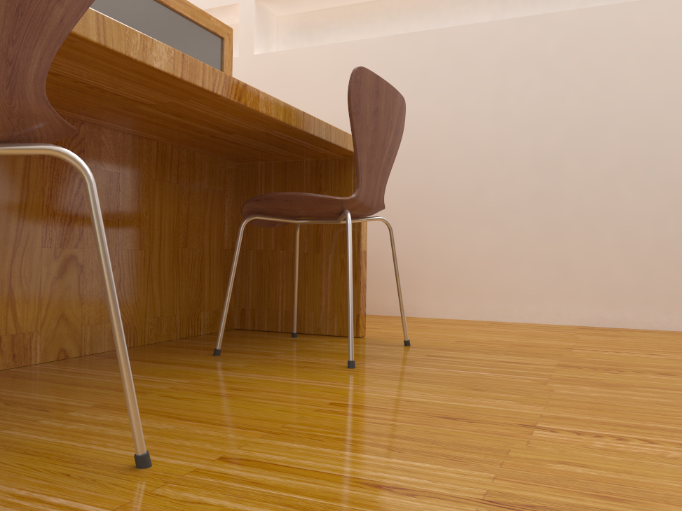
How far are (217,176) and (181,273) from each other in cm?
35

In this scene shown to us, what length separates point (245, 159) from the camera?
6.59ft

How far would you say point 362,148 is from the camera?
4.85 feet

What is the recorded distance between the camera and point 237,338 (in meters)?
1.85

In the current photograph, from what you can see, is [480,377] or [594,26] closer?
[480,377]

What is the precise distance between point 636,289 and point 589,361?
0.91 metres

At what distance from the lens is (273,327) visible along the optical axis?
202 centimetres

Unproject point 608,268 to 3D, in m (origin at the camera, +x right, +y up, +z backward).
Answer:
(0.99, -0.05, -2.32)

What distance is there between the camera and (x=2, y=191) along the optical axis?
128 centimetres

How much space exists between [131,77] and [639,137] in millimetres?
1892

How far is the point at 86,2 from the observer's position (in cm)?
66

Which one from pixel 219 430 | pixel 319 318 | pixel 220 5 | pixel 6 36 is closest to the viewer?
pixel 6 36

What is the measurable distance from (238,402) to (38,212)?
68cm

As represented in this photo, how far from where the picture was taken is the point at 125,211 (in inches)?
63.2

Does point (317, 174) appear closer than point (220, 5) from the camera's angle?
Yes

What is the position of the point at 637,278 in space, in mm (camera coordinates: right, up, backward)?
(1085, -83, -2285)

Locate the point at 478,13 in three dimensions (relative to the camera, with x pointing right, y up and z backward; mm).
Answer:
(605, 1068, -2748)

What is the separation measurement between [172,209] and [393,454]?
47.5 inches

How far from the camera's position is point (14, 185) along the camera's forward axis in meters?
1.30

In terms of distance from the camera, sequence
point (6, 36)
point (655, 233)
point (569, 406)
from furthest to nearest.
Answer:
point (655, 233) → point (569, 406) → point (6, 36)

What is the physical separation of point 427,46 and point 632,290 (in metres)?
1.27

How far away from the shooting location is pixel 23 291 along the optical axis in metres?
1.33

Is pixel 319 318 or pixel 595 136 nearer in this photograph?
pixel 319 318
